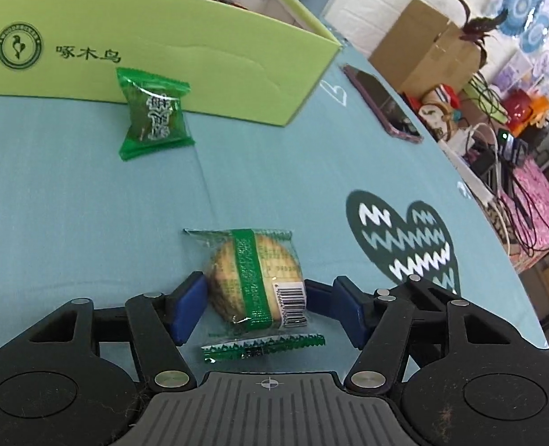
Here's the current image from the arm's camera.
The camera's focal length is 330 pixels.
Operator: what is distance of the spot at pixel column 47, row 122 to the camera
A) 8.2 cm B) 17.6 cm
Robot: B
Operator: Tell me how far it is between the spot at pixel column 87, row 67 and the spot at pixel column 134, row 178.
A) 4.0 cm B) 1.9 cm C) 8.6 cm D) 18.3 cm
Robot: C
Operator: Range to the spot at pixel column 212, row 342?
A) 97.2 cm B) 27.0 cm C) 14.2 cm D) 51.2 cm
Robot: C
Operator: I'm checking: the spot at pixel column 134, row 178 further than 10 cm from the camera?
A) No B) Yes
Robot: B
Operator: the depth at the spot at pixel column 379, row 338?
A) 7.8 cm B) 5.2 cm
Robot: A
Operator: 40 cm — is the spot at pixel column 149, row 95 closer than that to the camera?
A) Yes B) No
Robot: A
